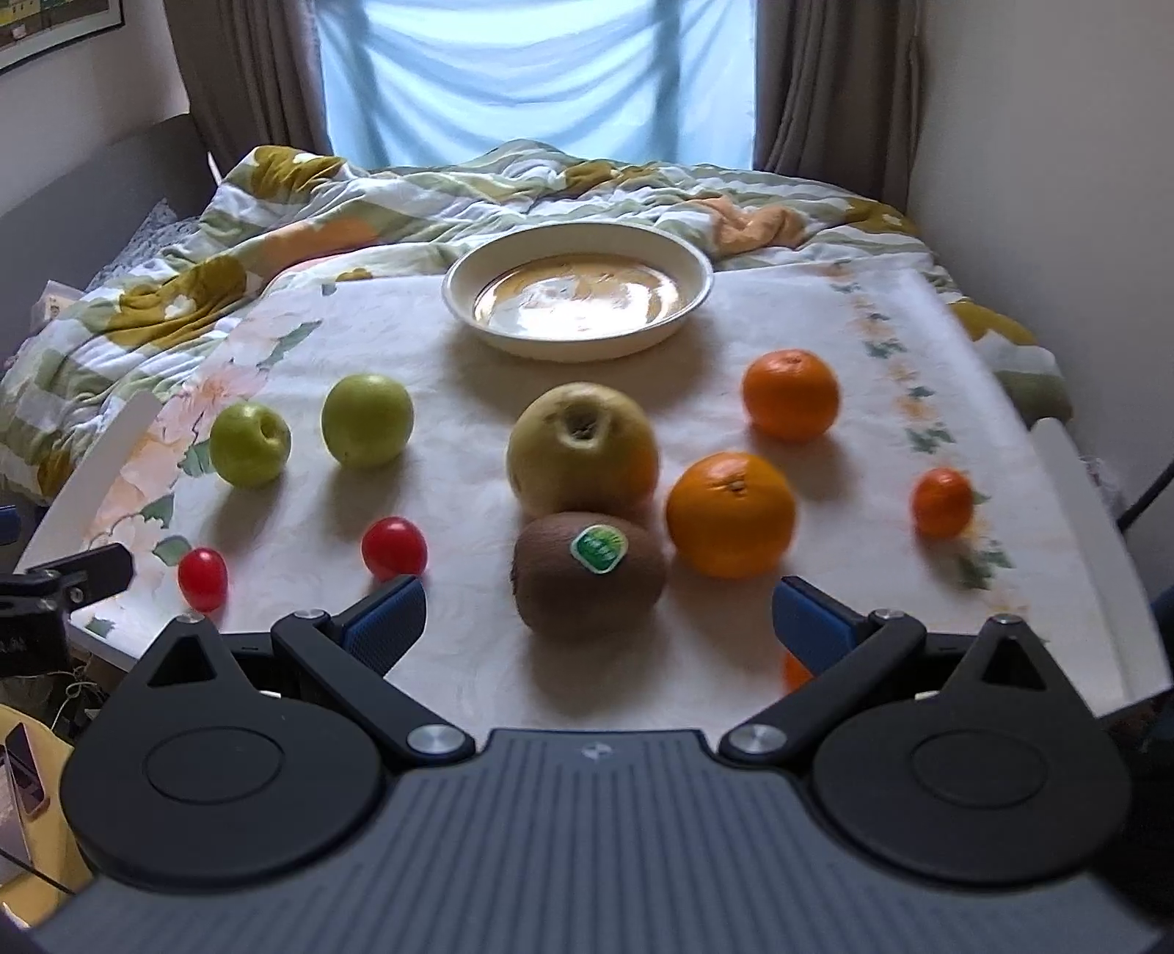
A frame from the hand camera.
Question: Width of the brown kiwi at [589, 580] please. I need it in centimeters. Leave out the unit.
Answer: 6.0

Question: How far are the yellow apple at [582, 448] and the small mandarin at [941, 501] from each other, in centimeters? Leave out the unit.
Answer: 17.6

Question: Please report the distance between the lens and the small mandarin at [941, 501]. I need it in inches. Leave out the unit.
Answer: 8.9

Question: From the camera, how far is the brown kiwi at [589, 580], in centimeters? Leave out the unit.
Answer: 19.5

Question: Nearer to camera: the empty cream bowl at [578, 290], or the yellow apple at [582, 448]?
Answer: yellow apple

